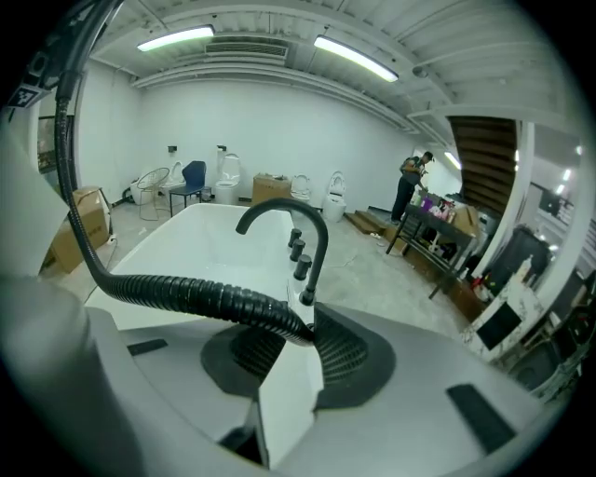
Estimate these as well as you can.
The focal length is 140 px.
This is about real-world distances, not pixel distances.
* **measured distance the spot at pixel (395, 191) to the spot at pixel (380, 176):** 0.71 meters
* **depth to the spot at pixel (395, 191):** 3.28 meters
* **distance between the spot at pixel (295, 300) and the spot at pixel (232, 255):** 0.79 meters
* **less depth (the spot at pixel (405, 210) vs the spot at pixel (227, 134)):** the spot at pixel (405, 210)
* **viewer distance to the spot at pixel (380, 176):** 3.01 meters
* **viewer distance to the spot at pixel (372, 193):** 3.20 meters
